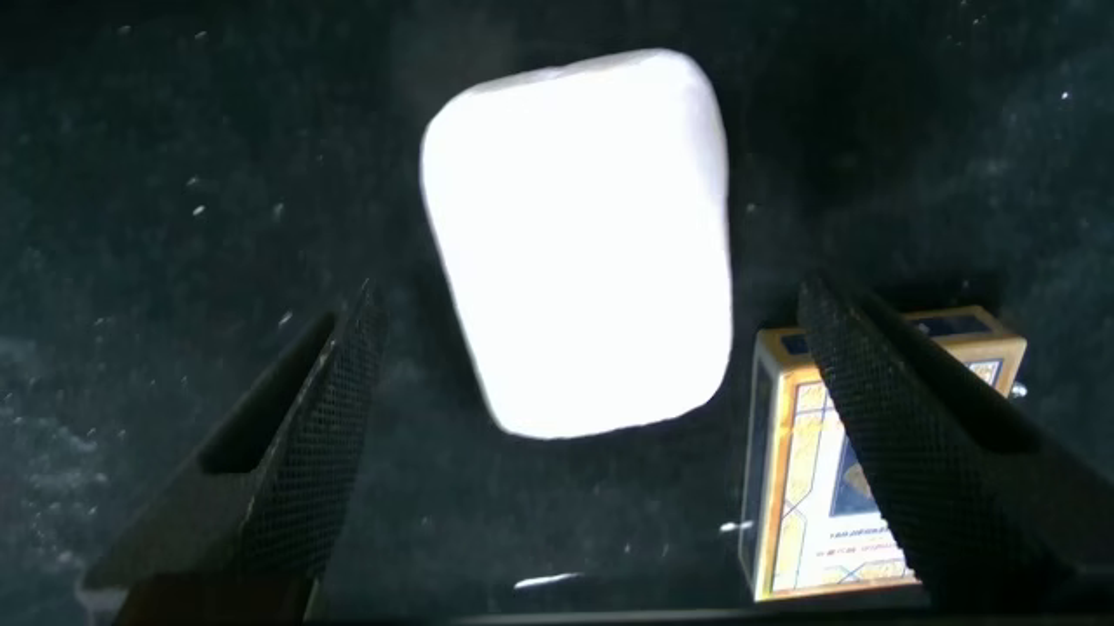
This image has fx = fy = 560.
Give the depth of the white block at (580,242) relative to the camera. Close to 11.3 cm.
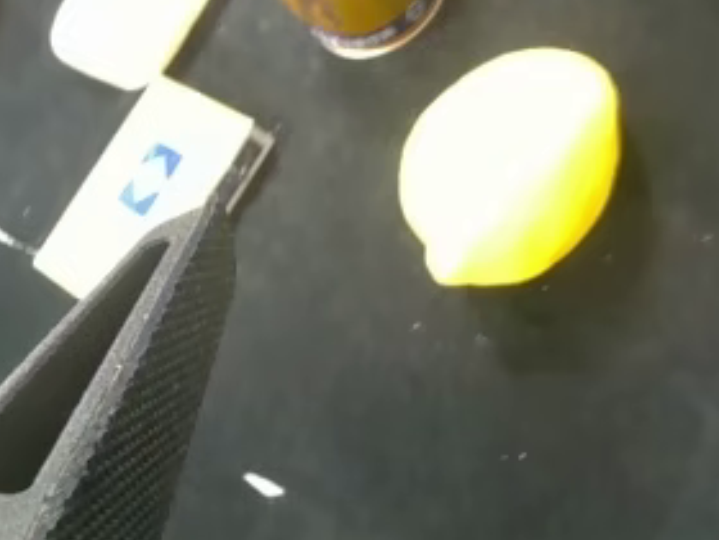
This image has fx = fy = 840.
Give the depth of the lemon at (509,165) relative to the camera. Close to 26.3 cm.
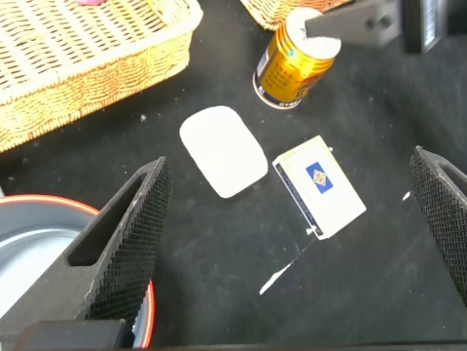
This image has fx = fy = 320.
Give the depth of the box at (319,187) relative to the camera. Close to 32.4 cm.
